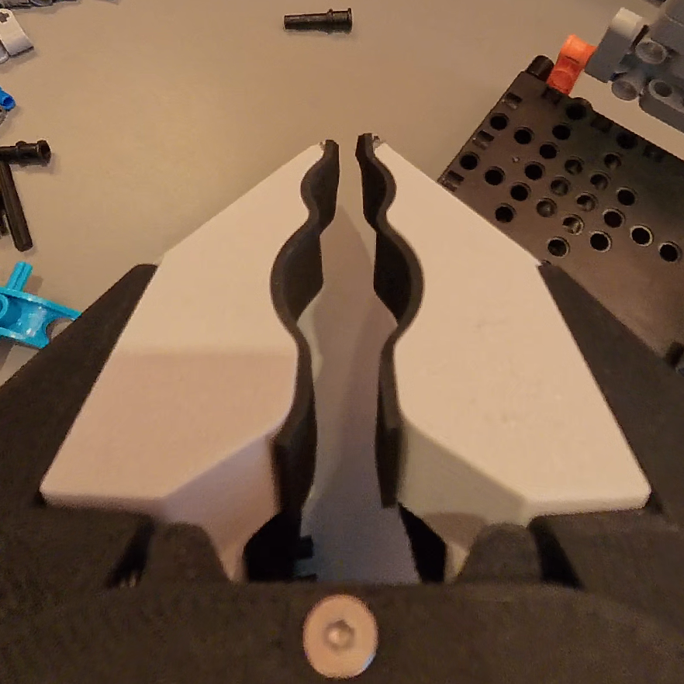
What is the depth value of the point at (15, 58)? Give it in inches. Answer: 7.9 inches
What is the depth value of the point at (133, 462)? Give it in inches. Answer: 2.8 inches
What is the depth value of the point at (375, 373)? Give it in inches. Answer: 7.0 inches
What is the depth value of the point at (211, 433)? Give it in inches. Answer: 2.9 inches
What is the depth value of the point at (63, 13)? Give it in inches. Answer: 8.0 inches
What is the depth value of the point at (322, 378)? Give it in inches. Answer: 7.0 inches
